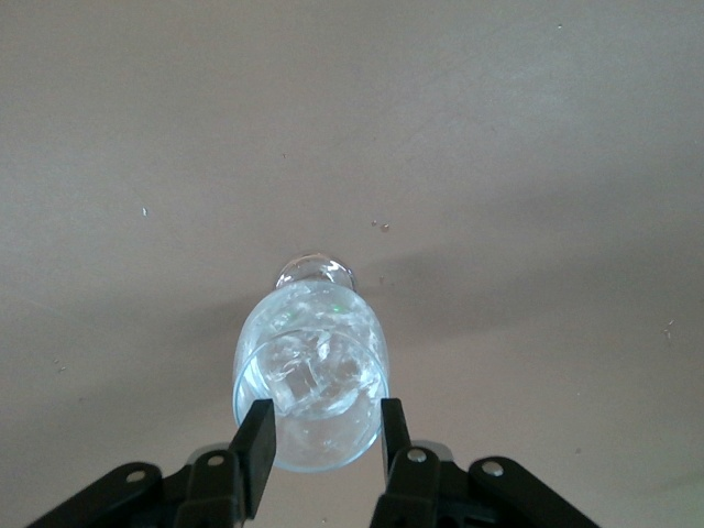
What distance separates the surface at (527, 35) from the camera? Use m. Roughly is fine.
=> around 0.35 m
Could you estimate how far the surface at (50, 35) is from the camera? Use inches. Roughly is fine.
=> around 13 in
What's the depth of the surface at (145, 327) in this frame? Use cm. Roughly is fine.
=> around 36 cm
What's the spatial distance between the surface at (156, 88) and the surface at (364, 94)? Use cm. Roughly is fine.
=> around 16 cm
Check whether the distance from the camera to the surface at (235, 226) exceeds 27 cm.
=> yes
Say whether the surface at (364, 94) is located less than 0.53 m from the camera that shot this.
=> yes
